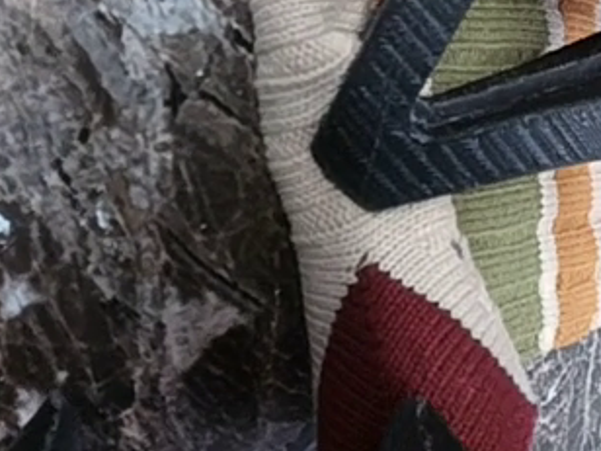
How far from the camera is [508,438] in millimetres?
96

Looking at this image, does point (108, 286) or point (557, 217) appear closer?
point (108, 286)

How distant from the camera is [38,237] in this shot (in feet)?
0.304

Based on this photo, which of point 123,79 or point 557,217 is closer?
point 123,79

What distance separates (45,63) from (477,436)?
0.272 feet

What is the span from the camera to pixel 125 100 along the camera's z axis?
97mm

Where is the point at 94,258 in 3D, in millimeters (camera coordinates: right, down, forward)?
(-31, 5, 98)

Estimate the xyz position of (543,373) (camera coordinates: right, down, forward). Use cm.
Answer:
(6.2, 3.7, 16.0)

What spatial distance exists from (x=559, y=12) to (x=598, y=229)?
51 millimetres

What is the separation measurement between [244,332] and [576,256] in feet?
0.262

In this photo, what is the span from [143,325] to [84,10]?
5.0 cm

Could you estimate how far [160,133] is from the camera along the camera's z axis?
101mm

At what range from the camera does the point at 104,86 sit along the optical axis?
95 mm

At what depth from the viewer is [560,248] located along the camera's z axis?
142 millimetres

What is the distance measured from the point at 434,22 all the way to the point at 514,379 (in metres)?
0.055

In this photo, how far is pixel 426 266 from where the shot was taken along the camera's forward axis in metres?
0.101

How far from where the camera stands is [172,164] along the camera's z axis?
0.337ft

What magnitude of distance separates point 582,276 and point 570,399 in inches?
1.69

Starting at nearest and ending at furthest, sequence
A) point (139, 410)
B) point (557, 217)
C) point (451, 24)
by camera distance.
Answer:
point (451, 24), point (139, 410), point (557, 217)

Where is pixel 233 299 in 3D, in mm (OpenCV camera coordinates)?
(-11, 12, 111)

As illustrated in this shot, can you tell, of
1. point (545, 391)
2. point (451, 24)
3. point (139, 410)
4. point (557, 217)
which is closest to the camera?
point (451, 24)

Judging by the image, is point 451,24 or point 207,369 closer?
point 451,24

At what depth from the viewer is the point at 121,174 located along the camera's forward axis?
0.098 meters
